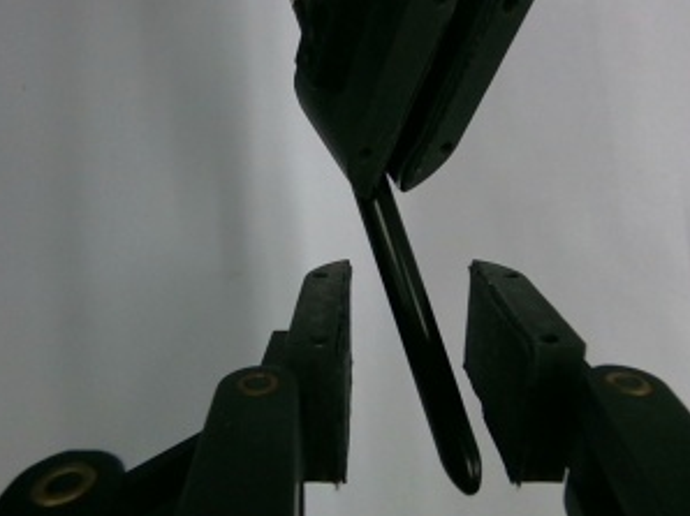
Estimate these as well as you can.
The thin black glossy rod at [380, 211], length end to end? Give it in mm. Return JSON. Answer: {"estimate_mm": 56}
